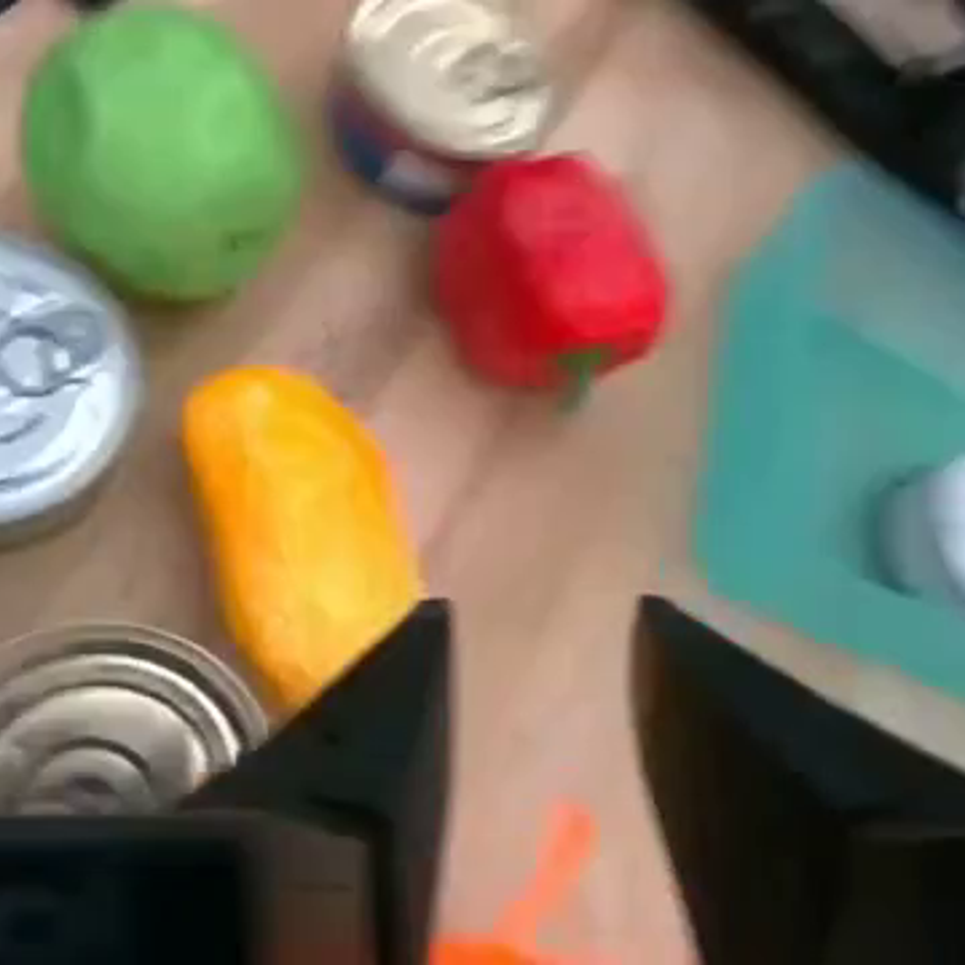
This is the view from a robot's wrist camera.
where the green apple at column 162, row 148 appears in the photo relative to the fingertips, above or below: above
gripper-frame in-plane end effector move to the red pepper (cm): right by 2.0, up by 2.0
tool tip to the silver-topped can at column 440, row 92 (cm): 25.5
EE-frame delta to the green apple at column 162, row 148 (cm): left by 8.8, up by 5.9, forward by 15.1
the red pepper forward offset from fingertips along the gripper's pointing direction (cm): 19.3
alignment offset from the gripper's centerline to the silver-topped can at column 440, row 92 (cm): left by 1.6, up by 7.9
